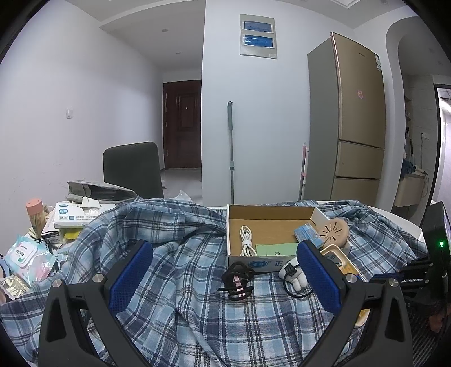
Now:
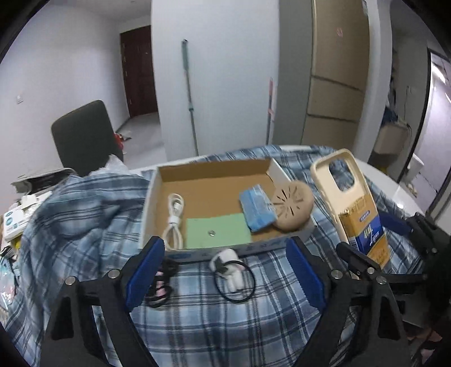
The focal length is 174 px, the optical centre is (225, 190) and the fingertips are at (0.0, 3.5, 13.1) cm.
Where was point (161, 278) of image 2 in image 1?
[241, 281]
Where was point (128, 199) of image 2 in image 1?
[206, 224]
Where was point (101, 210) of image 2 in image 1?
[183, 226]
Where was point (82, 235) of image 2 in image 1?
[159, 243]
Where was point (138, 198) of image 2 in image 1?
[213, 225]
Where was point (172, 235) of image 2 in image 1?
[248, 252]
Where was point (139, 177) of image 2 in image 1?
[212, 211]
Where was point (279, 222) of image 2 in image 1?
[325, 247]
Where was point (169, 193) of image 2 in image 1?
[239, 225]
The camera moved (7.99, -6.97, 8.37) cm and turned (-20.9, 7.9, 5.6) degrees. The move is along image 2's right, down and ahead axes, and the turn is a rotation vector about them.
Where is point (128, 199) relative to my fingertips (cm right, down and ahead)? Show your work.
Same point in image 1: (206, 224)
Lens distortion: too large to triangulate
Depth ≈ 26.9 cm
Right of the camera ≈ -16.9 cm
Down from the camera ≈ 1.6 cm
From the fingertips = (right, down, depth) − fingertips = (-16.9, 1.6, 26.9) − (0.0, 3.5, 13.1) = (-16.9, -1.9, 13.8) cm
Is that point where the fingertips would close? no
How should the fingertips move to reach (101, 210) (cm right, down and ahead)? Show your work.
Same point in image 1: (183, 226)
Lens distortion: too large to triangulate
Depth ≈ 23.1 cm
Right of the camera ≈ -20.3 cm
Down from the camera ≈ 3.2 cm
From the fingertips = (right, down, depth) − fingertips = (-20.3, 3.2, 23.1) − (0.0, 3.5, 13.1) = (-20.3, -0.3, 10.0) cm
Is that point where the fingertips would close? no
